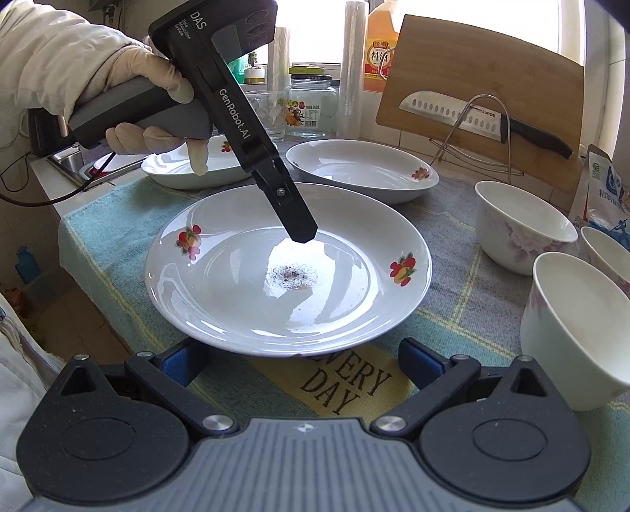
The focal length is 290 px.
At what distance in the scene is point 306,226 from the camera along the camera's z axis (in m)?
0.18

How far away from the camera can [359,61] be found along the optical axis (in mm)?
443

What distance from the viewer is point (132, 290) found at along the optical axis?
18.0 centimetres

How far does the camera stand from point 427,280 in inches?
6.00

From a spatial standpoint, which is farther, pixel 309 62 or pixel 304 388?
pixel 309 62

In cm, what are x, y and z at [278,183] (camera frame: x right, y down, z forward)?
(-1.5, -4.8, 15.8)

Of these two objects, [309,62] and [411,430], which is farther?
[309,62]

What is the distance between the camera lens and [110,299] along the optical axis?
0.19 meters

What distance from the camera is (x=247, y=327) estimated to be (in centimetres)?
15.8

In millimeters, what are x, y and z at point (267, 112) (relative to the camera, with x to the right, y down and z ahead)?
(-65, -278, 461)

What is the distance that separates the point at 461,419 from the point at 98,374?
97mm

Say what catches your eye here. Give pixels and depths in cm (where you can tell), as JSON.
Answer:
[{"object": "knife", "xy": [473, 117], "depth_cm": 36.1}, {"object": "sink", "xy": [67, 162]}, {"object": "cutting board", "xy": [480, 90], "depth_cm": 34.8}, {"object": "glass jar", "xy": [311, 106]}]

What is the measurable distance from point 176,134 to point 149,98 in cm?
3.8

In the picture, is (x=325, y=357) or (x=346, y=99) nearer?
(x=325, y=357)

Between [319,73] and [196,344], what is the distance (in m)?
0.56

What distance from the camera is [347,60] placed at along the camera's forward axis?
44.8 centimetres

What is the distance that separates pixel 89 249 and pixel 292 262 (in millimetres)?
198

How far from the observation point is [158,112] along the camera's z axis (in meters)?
0.18
